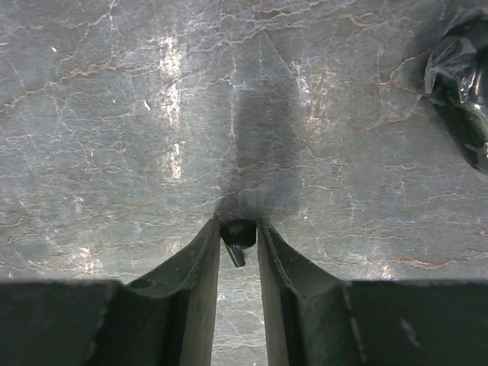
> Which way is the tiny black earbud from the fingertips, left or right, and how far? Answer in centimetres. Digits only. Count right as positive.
0.1
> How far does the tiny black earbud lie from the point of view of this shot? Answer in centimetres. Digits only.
14.7
